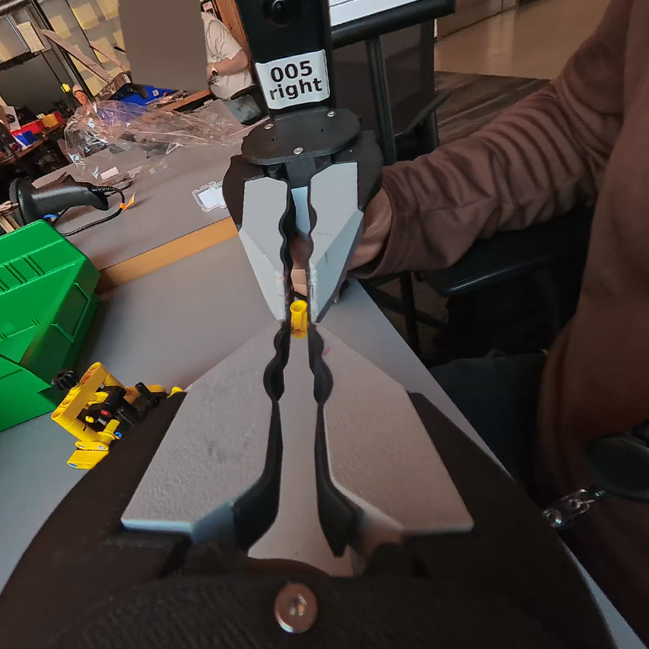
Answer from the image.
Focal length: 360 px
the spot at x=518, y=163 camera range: 33 centimeters
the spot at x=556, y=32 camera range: 379 centimeters
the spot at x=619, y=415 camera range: 19 centimeters
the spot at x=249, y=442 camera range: 8 centimeters
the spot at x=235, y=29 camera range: 284 centimeters
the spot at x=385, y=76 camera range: 62 centimeters
